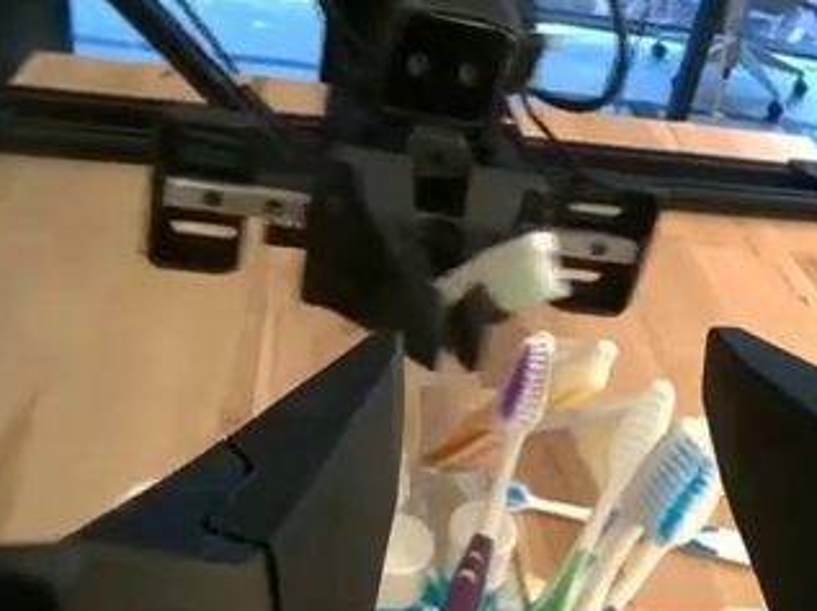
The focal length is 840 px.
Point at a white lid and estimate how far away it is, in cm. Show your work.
Position in the image: (405, 573)
Edges: (398, 610), (416, 519)
Size in pixels = sqrt((416 - 398)^2 + (610 - 519)^2) = 93 px
Real size: about 2.9 cm
Depth = focal length * real size / size in pixels = 840 * 2.9 / 93 = 26.2 cm
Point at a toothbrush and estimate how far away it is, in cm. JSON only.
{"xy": [519, 406], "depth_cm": 25.0}
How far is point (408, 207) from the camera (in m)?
0.26
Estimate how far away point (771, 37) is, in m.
3.65
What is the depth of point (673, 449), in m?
0.22
